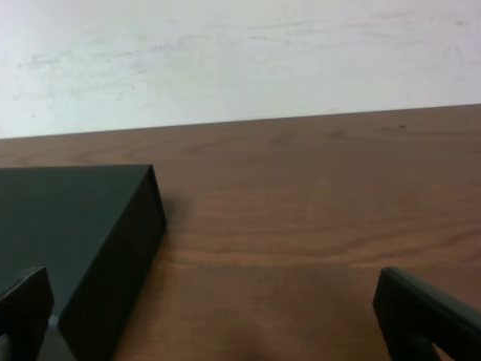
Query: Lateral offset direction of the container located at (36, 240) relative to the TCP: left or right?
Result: left
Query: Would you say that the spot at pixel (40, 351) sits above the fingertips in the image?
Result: no
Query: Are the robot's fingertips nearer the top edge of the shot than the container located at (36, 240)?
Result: no
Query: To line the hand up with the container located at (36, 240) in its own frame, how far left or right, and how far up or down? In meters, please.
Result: left by 0.137, then down by 0.088
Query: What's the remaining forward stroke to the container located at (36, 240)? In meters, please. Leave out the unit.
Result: 0.145
